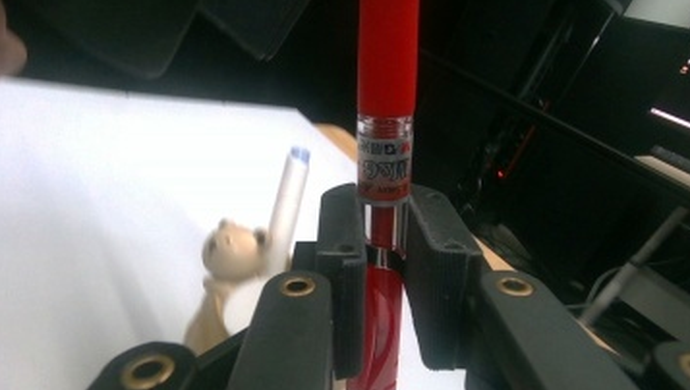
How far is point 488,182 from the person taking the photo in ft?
6.73

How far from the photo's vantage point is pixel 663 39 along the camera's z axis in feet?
5.18

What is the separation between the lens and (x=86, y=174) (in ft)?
1.11

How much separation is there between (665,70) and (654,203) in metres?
0.50

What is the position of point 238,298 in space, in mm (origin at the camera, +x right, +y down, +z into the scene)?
(-39, 38, 154)

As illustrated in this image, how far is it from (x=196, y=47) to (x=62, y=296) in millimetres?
1125

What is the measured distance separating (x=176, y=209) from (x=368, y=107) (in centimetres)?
30.8

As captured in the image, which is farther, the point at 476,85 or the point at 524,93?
the point at 524,93

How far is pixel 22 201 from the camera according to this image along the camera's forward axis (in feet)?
0.95

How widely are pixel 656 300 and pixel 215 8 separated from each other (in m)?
1.75

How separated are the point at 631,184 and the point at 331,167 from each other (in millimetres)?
1442

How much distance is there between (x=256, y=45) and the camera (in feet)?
0.43

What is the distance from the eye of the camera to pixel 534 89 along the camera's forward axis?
193.7 centimetres

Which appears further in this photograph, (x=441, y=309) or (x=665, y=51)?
(x=665, y=51)

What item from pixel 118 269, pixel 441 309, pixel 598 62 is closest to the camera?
pixel 441 309

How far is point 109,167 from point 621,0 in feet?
6.85

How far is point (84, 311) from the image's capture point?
9.27 inches

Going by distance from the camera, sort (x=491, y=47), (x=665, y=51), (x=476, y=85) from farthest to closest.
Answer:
(x=665, y=51) > (x=491, y=47) > (x=476, y=85)

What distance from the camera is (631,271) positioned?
1.44m

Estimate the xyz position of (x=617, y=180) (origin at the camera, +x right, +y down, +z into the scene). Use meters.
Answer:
(1.016, -0.054, 1.576)

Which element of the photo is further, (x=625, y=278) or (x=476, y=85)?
(x=625, y=278)

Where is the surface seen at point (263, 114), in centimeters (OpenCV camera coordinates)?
(-11.8, -11.6, 60.6)

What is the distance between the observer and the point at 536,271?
1845mm
